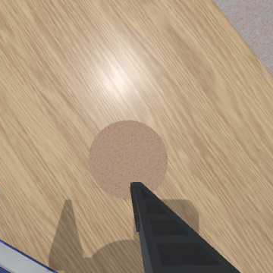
- I want to know how far the surface at [103, 251] is from the camera. Measure in cm. Number only.
= 21
- What is the depth value of the coaster near [127, 158]? Measure in cm. Number only.
= 21
- Check if the surface at [167, 180] is closer to camera than the surface at [138, 190]. True or false?
= false
- Depth to the surface at [69, 114], please. Measure in cm. Number only.
= 21
- Report the depth value at the surface at [254, 129]. Measure in cm. Number only.
= 21
- camera to the surface at [21, 118] distance pls
Measure in cm. Number only.
= 21
